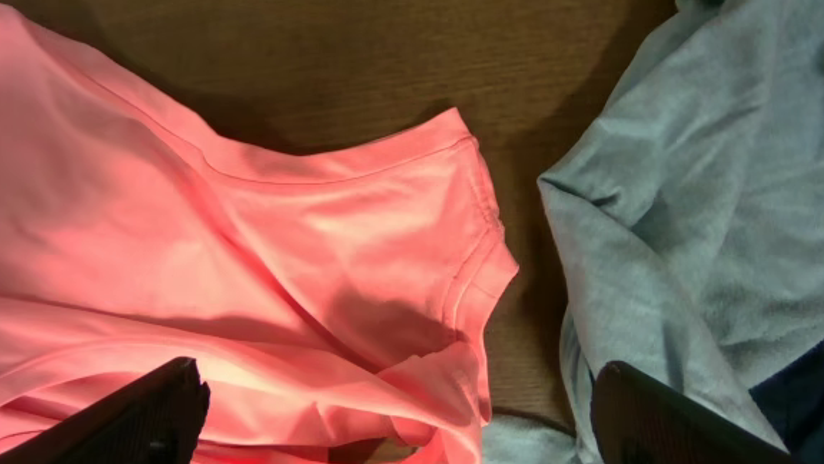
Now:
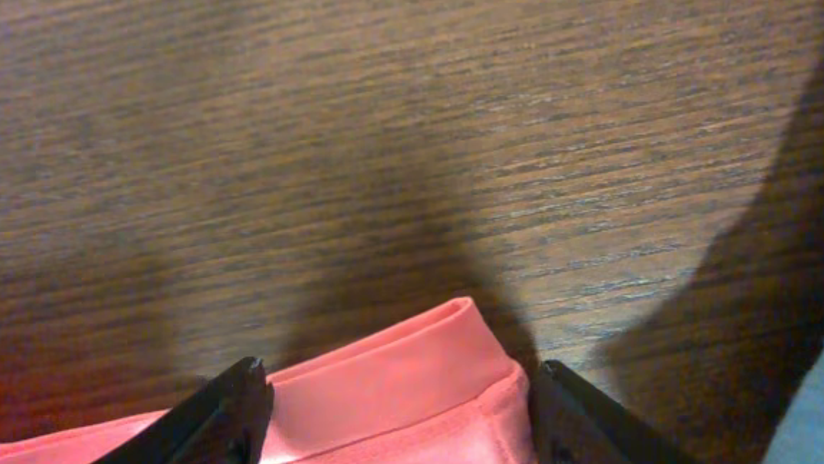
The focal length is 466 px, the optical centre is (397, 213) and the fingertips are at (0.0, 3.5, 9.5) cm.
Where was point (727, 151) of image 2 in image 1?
[576, 59]
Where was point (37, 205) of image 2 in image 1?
[272, 67]
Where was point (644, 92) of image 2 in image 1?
[541, 30]
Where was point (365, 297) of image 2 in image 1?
[409, 111]
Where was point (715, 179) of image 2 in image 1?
[569, 71]
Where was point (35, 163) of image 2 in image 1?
[272, 49]
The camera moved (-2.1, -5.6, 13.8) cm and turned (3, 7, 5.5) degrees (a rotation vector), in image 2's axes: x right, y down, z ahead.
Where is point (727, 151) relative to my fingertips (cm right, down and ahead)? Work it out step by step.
Same point in image 1: (576, 59)
Lens distortion: small
With the camera's turn undone = (576, 59) rotated by (-3, -7, -5.5) degrees = (498, 78)
Shift in x = 498 - 727 = -229 px
Pixels from centre = 498 - 397 = 101 px
Depth = (focal length × move right - pixels from centre × move ahead) / shift = (466 × (-2.1) - 101 × 13.8) / (-229) = (-978.6 - 1393.8) / (-229) = -2372.4 / (-229) = 10.4 cm
Right of the camera = (x - centre x) × depth / focal length = (727 - 397) × 10.4 / 466 = 7.4 cm
Down from the camera = (y - centre y) × depth / focal length = (151 - 213) × 10.4 / 466 = -1.4 cm
From the fingertips = (right, down, depth) - fingertips = (7.4, -1.4, 10.4) - (0.0, 3.5, 9.5) = (7.4, -4.9, 0.9) cm
Would the fingertips close on that exact spot? no
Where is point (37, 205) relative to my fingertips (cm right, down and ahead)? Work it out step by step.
Same point in image 1: (272, 67)
Lens distortion: small
With the camera's turn undone = (272, 67) rotated by (-3, -7, -5.5) degrees = (198, 103)
Shift in x = 198 - 37 = 161 px
Pixels from centre = 198 - 397 = -199 px
Depth = (focal length × move right - pixels from centre × move ahead) / shift = (466 × (-2.1) - (-199) × 13.8) / 161 = (-978.6 - (-2746.2)) / 161 = 1767.6 / 161 = 11.0 cm
Right of the camera = (x - centre x) × depth / focal length = (37 - 397) × 11.0 / 466 = -8.5 cm
Down from the camera = (y - centre y) × depth / focal length = (205 - 213) × 11.0 / 466 = -0.2 cm
From the fingertips = (right, down, depth) - fingertips = (-8.5, -0.2, 11.0) - (0.0, 3.5, 9.5) = (-8.5, -3.7, 1.5) cm
Would the fingertips close on that exact spot? no
